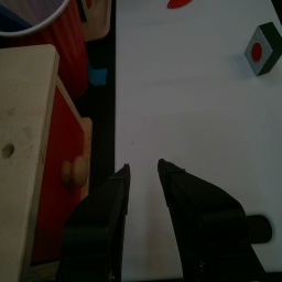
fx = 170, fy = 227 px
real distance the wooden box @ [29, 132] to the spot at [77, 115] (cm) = 8.6
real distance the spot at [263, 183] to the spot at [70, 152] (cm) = 21.5
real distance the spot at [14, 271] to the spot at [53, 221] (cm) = 4.3
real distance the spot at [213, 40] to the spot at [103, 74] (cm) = 17.6
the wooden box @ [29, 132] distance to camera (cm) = 11.8
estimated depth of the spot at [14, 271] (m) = 0.094
